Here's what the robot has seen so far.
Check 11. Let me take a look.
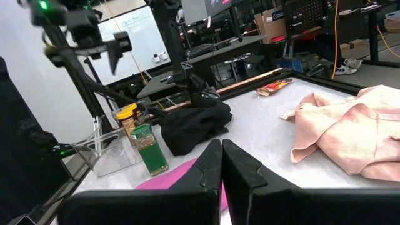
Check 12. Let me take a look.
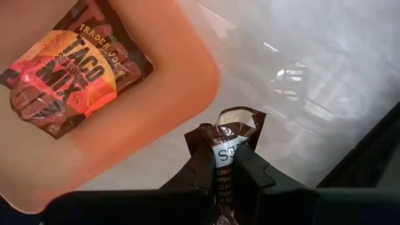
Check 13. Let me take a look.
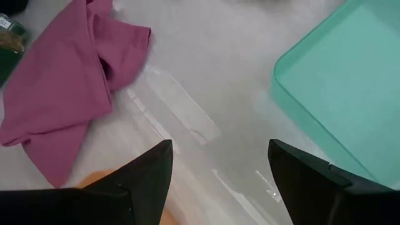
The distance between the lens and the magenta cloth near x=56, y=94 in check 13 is 25 cm.
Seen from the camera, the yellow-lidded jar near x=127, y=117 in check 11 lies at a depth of 60 cm.
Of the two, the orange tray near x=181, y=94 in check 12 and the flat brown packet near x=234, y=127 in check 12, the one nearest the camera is the flat brown packet.
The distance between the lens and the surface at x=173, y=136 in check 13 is 26 cm.
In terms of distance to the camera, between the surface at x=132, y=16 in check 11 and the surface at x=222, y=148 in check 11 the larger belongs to the surface at x=132, y=16 in check 11.
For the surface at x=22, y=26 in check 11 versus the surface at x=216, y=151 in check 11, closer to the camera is the surface at x=216, y=151 in check 11.
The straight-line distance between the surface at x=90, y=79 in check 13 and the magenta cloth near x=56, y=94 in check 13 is 4 cm.
